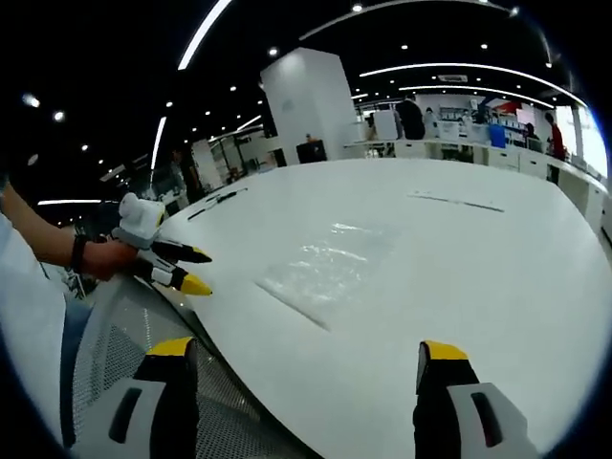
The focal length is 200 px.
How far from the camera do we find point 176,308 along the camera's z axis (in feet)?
1.054

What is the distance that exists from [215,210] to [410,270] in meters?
0.940

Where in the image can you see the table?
[497,268]

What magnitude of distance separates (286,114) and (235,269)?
2.876 metres

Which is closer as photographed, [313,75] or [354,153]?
[313,75]

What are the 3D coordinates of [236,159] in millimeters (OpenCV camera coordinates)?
(-2134, -2580, 5490)

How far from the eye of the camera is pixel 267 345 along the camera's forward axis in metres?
0.229

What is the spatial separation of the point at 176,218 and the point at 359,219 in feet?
4.057

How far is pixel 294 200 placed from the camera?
0.726 m

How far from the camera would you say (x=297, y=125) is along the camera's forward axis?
2.508 metres

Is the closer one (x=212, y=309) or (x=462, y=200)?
(x=212, y=309)

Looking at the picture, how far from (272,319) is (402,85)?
6.866 meters

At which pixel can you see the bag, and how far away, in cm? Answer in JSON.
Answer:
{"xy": [330, 267], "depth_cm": 33.9}

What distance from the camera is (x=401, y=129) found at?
209.0 centimetres

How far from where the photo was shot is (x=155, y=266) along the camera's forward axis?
9.41 inches

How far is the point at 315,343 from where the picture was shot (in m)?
0.218

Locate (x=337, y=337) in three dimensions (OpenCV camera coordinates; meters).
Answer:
(0.036, 0.111, 0.219)

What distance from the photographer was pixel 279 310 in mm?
280

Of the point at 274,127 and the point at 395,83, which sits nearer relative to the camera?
the point at 274,127
